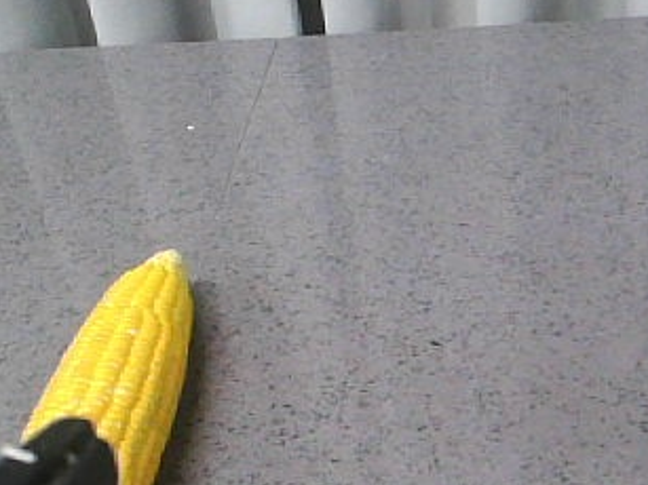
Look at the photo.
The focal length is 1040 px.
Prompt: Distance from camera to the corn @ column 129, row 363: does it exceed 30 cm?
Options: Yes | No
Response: Yes

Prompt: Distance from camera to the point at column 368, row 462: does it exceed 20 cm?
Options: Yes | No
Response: Yes

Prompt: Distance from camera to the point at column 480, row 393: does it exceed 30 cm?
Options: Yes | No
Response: Yes

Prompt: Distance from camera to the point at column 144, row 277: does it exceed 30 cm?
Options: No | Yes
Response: Yes

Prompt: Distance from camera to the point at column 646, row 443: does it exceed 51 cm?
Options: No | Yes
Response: No

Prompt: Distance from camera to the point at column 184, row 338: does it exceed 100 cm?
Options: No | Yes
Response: No

